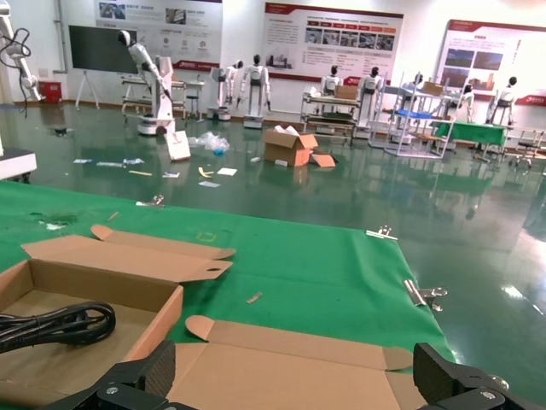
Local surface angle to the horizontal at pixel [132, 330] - 4°
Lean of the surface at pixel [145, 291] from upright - 5°
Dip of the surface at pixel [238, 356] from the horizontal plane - 3°
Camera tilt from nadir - 69°
